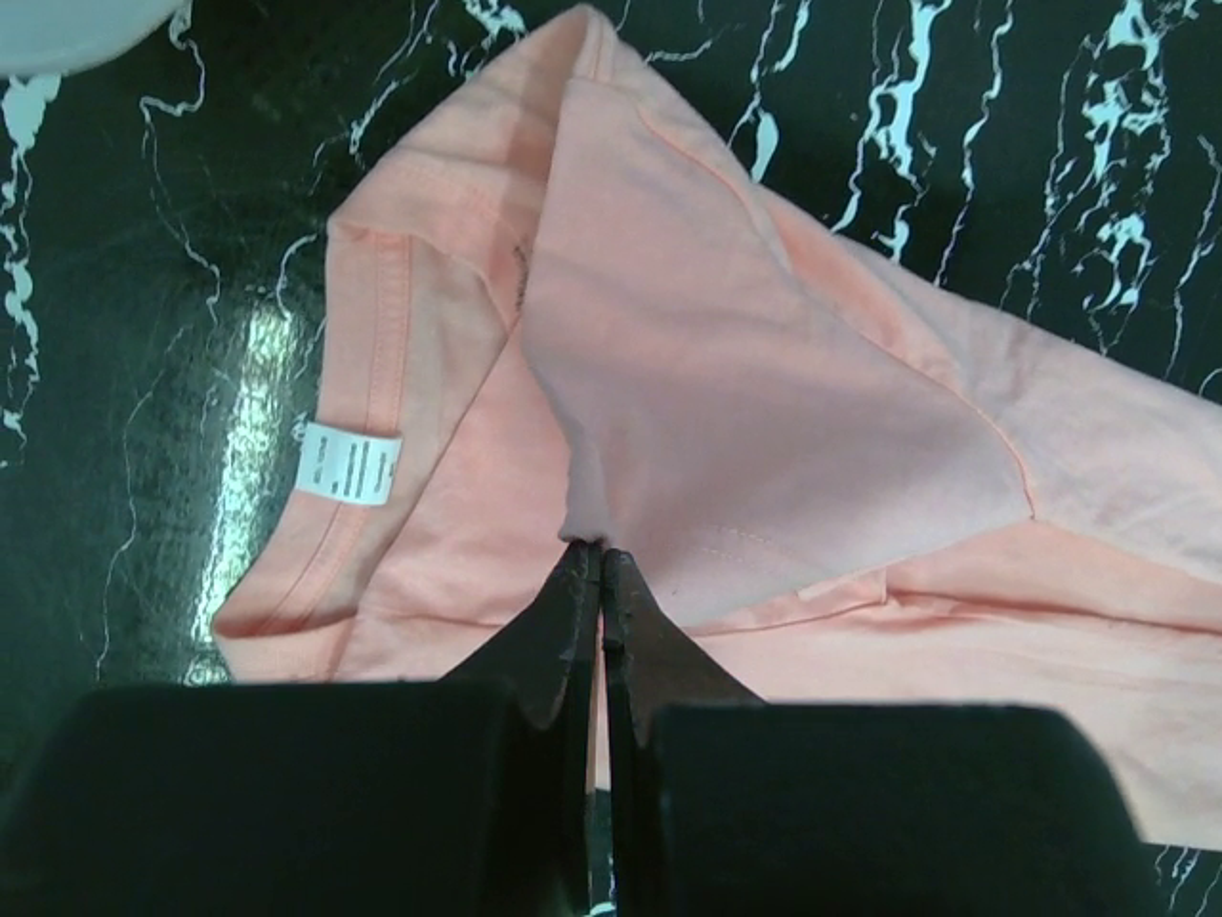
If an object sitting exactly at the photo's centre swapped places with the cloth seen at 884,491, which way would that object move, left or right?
right

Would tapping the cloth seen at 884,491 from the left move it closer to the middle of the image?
no

